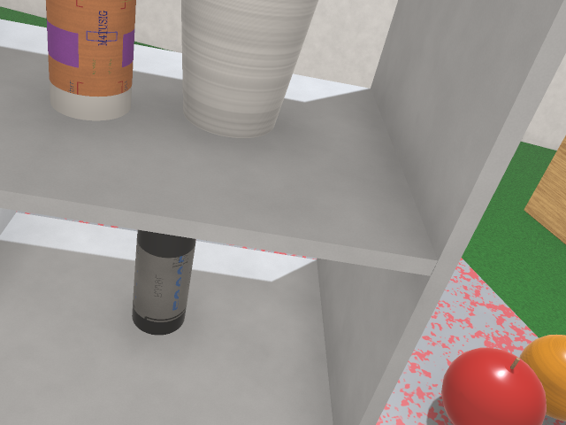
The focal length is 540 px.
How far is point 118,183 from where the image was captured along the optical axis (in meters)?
0.259

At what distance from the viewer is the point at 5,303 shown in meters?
0.417

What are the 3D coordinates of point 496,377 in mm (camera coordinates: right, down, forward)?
(152, 117, 388)

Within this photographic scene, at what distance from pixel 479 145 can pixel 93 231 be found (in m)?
0.385

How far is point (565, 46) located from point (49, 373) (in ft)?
1.199

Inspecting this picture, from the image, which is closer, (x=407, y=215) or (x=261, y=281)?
(x=407, y=215)

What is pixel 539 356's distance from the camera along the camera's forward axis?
0.439m

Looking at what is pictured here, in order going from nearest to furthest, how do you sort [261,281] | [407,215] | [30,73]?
[407,215]
[30,73]
[261,281]

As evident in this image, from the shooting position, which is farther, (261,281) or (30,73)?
(261,281)

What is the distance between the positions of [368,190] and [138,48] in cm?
22.7

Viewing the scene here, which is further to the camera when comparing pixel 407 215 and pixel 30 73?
pixel 30 73

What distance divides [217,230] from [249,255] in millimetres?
281

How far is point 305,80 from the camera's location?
429mm

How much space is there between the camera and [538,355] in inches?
17.31

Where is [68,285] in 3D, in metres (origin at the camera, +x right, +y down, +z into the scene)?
(-0.181, 0.062, 0.446)

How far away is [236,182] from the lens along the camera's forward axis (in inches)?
11.09

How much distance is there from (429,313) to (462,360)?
0.509 ft

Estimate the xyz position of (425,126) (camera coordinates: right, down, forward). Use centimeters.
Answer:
(8.1, -4.9, 30.6)

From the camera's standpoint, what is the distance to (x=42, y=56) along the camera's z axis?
365 millimetres

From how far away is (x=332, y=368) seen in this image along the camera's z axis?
417mm

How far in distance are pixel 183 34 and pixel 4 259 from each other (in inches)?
10.92

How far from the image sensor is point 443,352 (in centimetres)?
49.0

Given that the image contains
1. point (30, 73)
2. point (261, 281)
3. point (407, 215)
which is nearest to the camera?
point (407, 215)
